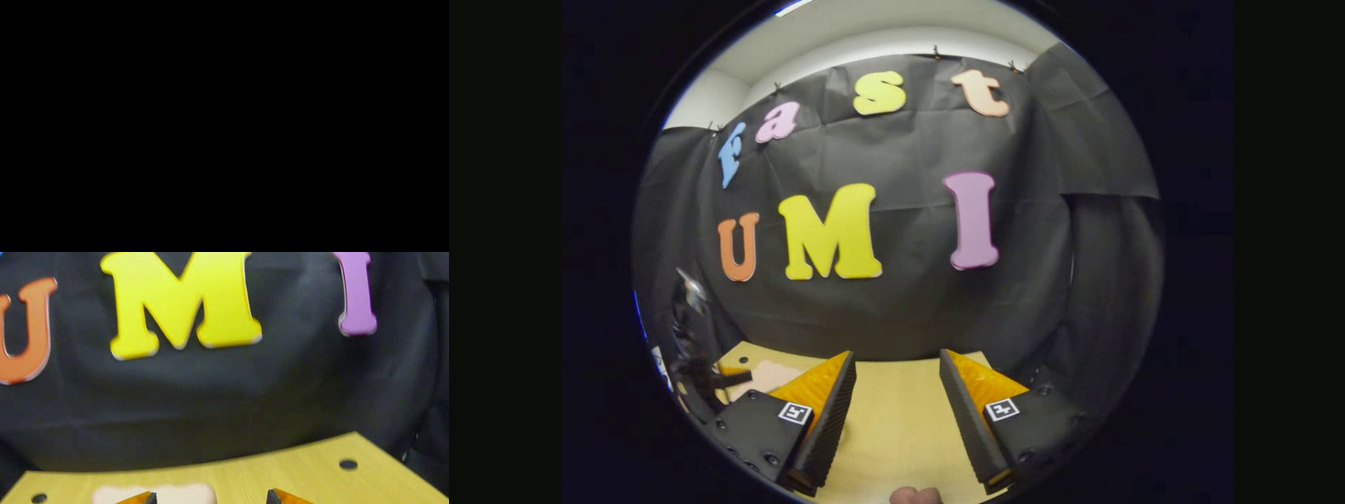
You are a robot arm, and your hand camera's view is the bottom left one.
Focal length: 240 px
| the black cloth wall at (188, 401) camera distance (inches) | 21 |
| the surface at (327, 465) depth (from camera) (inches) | 21 |
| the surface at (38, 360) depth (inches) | 17 |
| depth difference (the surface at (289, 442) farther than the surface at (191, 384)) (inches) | 4 |
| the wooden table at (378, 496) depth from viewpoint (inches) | 15 |
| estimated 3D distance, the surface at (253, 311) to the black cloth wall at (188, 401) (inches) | 11 |
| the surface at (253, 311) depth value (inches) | 20 |
